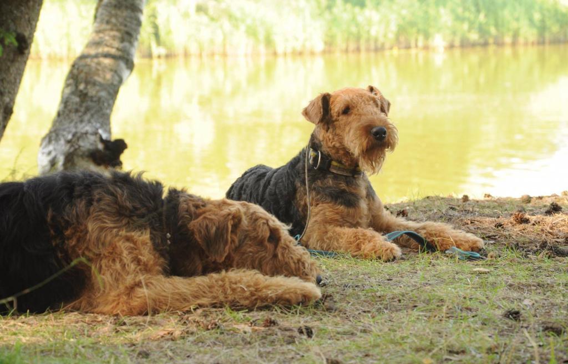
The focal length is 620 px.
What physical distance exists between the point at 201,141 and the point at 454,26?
44.0 m

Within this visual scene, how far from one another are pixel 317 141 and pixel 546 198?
3.96 meters

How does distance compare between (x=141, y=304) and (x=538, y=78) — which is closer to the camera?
(x=141, y=304)

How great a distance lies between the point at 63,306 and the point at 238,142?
1337 centimetres

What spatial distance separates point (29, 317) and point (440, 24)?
55.3 metres

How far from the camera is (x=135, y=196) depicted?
400cm

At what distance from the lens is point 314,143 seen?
19.8 feet

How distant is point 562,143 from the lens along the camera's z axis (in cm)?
1562

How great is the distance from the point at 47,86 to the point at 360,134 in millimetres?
26157

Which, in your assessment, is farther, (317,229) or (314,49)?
(314,49)

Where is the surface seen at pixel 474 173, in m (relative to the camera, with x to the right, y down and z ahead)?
(4.10, -0.19, 13.28)

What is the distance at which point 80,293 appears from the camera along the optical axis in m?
3.93

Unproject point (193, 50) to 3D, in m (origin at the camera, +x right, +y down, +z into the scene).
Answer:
(-6.79, -9.87, 46.47)

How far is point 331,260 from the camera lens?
534cm

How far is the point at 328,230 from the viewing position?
5.72m

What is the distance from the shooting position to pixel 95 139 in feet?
26.4

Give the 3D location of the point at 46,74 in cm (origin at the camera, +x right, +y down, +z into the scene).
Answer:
(-1330, -602, 3450)

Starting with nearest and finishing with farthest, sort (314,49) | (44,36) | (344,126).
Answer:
(344,126)
(44,36)
(314,49)

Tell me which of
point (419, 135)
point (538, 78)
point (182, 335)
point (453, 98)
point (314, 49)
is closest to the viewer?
point (182, 335)

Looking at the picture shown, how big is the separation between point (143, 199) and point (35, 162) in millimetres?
10105

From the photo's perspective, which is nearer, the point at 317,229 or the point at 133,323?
the point at 133,323

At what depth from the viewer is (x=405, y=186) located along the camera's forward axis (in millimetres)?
12406

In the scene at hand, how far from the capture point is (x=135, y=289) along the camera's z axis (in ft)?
12.4
